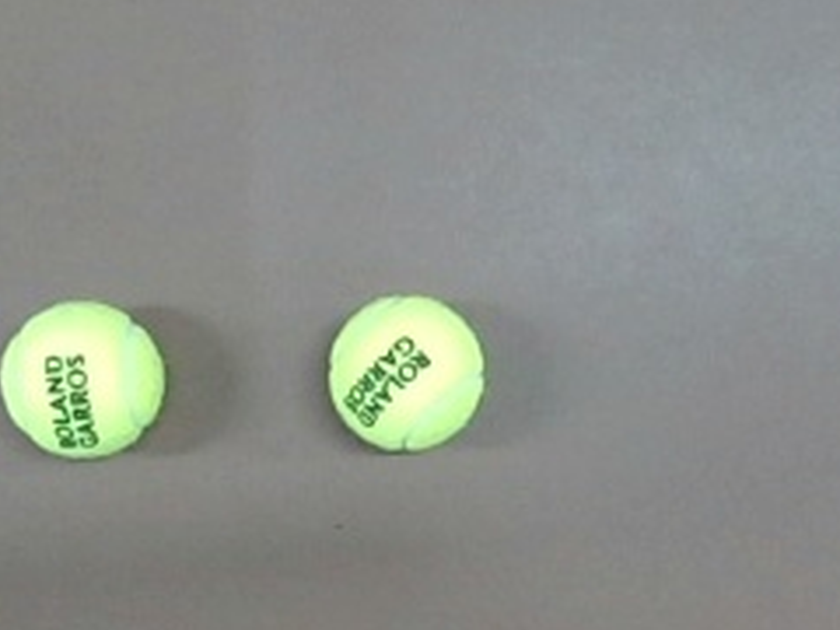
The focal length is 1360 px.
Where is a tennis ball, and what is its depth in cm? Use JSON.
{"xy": [85, 376], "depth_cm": 56.9}
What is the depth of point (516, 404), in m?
0.638
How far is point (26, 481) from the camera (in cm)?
63.9
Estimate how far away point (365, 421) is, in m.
0.587
